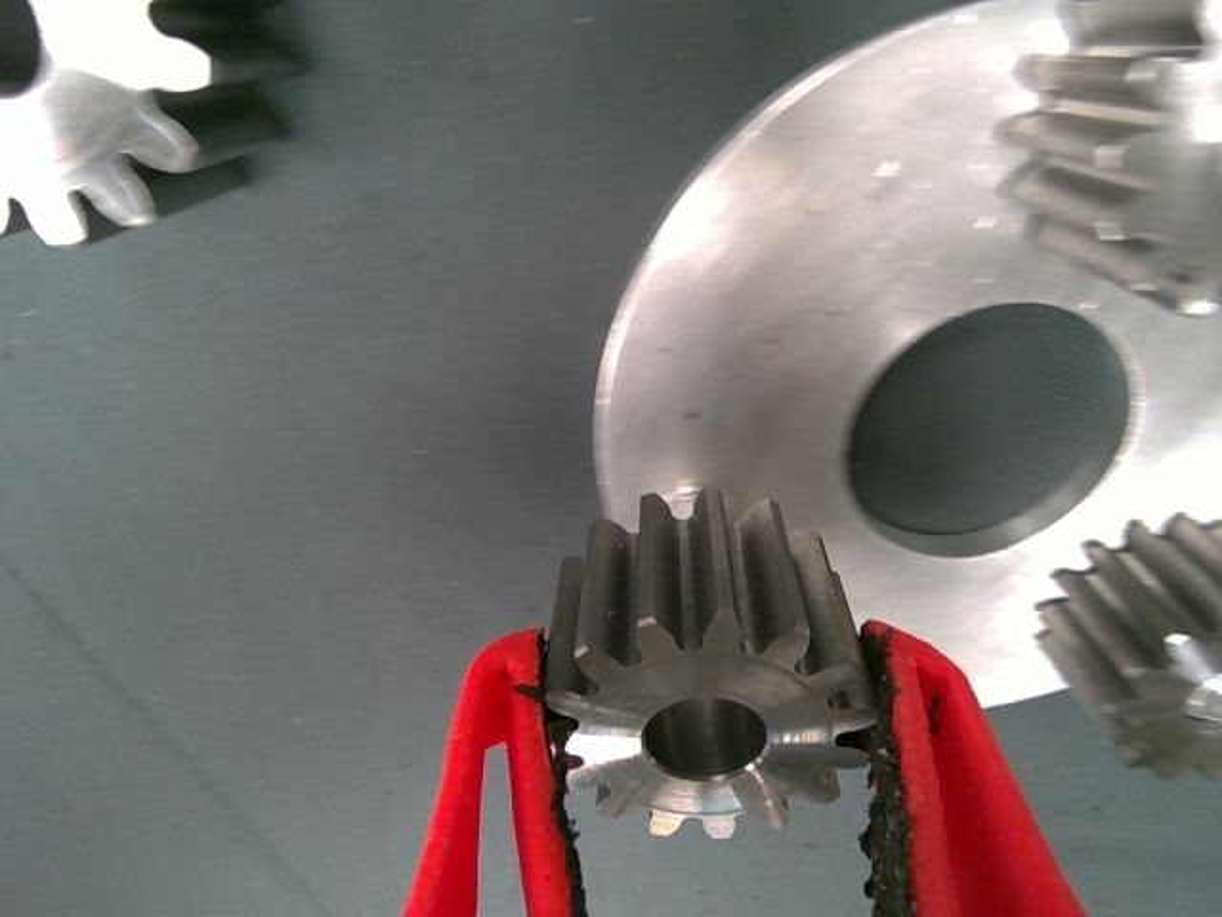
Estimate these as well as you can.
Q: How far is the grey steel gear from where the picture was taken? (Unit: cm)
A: ~8.3 cm
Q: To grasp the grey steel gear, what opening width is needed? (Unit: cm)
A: ~3.6 cm
